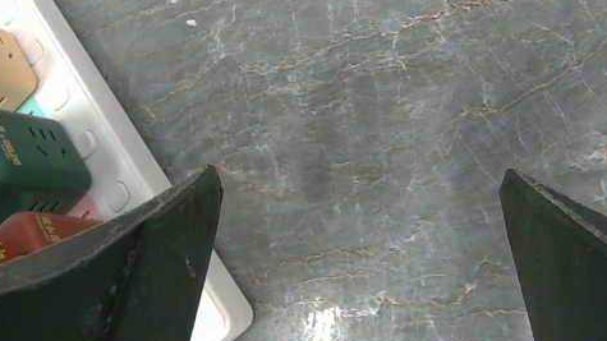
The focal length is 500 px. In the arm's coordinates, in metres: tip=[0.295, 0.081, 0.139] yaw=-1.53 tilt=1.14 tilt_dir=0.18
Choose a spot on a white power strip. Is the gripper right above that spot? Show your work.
White power strip: at (72, 93)
Spot straight below the gripper: (431, 208)
Error right in the image ≈ -0.219 m
Error up in the image ≈ 0.075 m
Image right, in the arm's axes = (cos(yaw), sin(yaw)) = (cos(-1.53), sin(-1.53)) = (0.041, -0.999)
Image up, in the arm's axes = (-sin(yaw), cos(yaw)) = (0.999, 0.041)
Move = error right × image right + error up × image up = -0.219 × (0.041, -0.999) + 0.075 × (0.999, 0.041) = (0.066, 0.222) m
New position = tip + move = (0.295, 0.081) + (0.066, 0.222) = (0.361, 0.303) m
Distance to move = √(0.066² + 0.222²) = 0.232 m
Lined up (within 0.02 m)? 0.232 ≥ 0.02, so no
